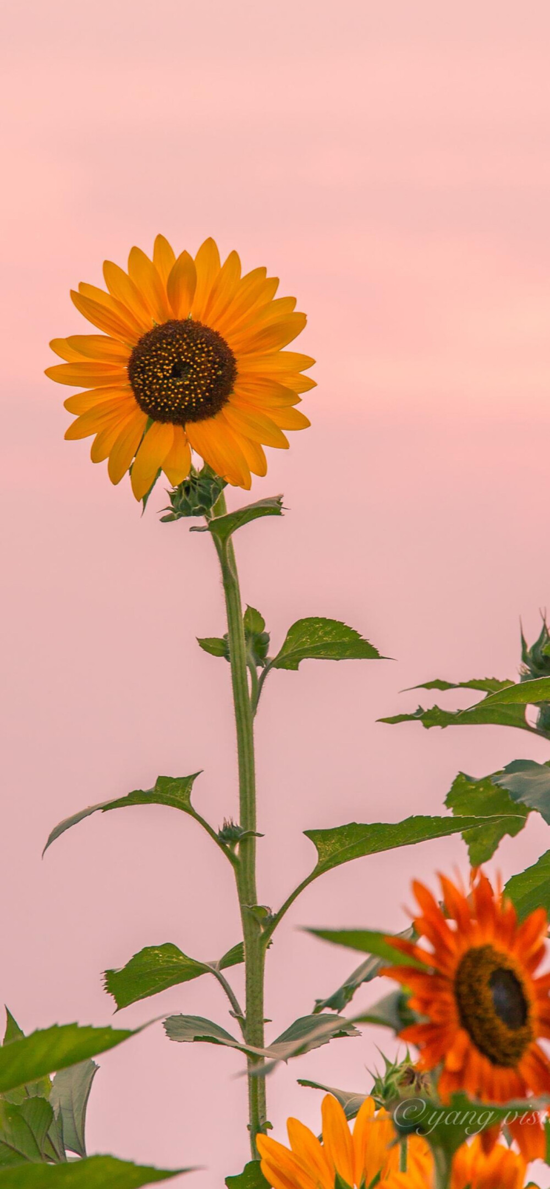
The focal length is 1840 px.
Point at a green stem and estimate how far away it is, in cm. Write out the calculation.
Location: (251, 827)
Endpoints: (223, 498), (256, 1155)
Apparent size = sqrt((256 - 223)^2 + (1155 - 498)^2) = 658 px
True size: about 38.8 cm
Depth = focal length * true size / apparent size = 1840 * 38.8 / 658 = 108.5 cm
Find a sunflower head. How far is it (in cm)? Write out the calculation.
Location: (185, 366)
Endpoints: (51, 378), (308, 357)
Apparent size = sqrt((308 - 51)^2 + (378 - 357)^2) = 258 px
True size: about 15.4 cm
Depth = focal length * true size / apparent size = 1840 * 15.4 / 258 = 109.8 cm
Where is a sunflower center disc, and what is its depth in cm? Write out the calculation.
Location: (493, 1005)
Endpoints: (476, 946), (512, 1067)
Apparent size = sqrt((512 - 476)^2 + (1067 - 946)^2) = 126 px
True size: about 4.6 cm
Depth = focal length * true size / apparent size = 1840 * 4.6 / 126 = 67.2 cm
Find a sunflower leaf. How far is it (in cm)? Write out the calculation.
Location: (137, 796)
Endpoints: (51, 831), (199, 774)
Apparent size = sqrt((199 - 51)^2 + (831 - 774)^2) = 159 px
True size: about 9.6 cm
Depth = focal length * true size / apparent size = 1840 * 9.6 / 159 = 111.1 cm
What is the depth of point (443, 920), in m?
0.67
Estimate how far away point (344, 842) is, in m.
1.11
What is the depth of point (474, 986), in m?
0.67
